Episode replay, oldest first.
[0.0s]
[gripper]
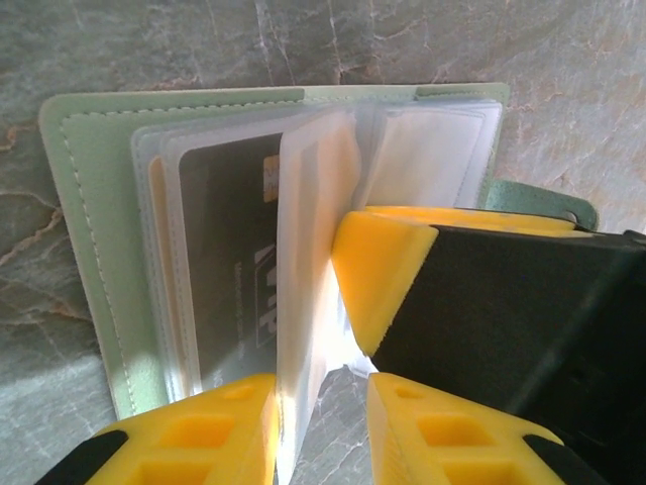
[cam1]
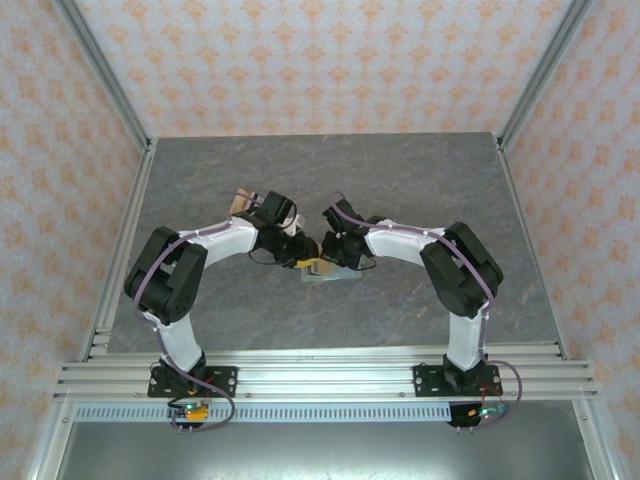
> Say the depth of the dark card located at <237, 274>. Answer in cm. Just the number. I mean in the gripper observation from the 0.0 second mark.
10.5
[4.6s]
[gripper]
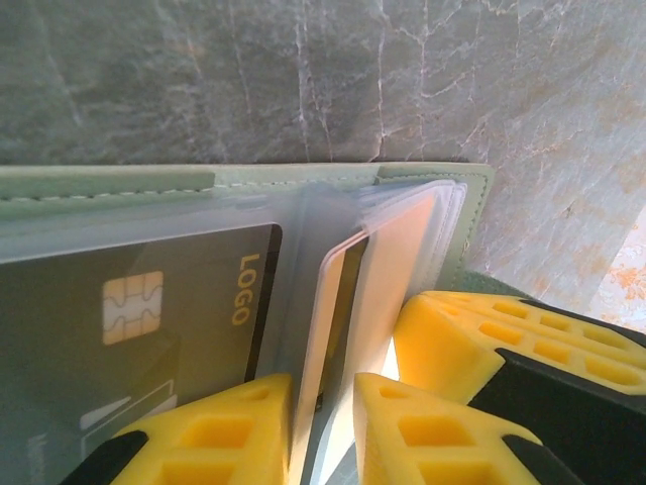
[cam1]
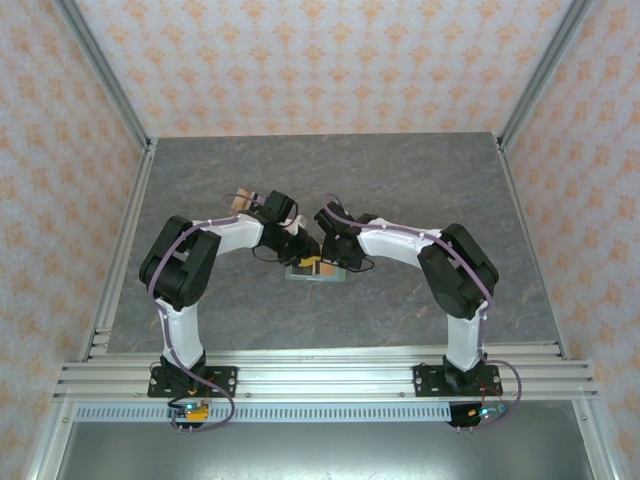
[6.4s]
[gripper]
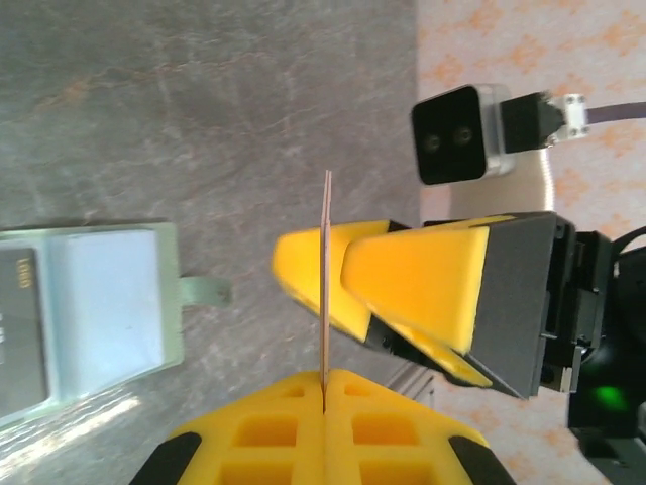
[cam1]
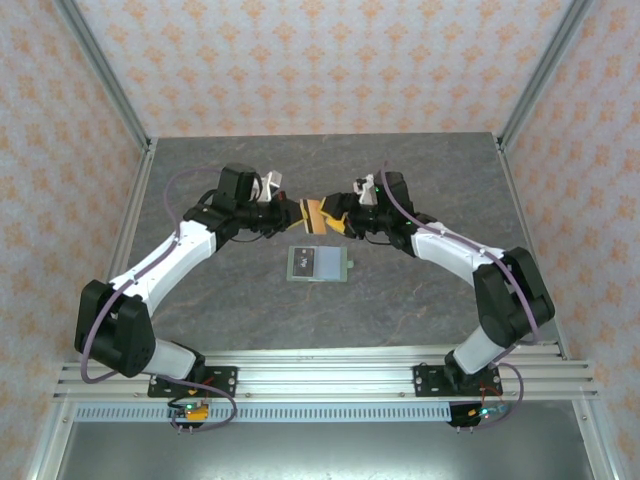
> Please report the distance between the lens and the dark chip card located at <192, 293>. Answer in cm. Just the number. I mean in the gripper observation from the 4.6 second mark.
7.0
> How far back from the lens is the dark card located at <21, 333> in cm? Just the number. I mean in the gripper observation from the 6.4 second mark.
20.7
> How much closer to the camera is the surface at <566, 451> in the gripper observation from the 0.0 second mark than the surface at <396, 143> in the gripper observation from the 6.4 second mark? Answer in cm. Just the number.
54.7
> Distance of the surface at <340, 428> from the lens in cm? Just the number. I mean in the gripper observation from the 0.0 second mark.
18.6
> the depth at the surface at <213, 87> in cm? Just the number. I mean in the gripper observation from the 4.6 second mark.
6.1
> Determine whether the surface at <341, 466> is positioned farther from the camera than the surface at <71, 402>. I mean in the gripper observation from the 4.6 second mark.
Yes
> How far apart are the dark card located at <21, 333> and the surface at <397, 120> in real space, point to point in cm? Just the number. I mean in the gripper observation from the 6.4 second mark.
53.9
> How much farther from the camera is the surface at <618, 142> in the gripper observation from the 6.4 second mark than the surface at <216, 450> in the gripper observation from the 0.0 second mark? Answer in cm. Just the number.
51.0
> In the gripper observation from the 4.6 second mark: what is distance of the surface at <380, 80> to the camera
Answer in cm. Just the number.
8.4
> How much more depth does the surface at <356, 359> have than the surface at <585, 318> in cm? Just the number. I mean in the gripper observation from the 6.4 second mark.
38.3
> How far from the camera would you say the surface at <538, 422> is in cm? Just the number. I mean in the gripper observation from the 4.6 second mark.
8.4
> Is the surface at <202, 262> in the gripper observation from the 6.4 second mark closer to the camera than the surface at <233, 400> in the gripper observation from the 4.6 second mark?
No
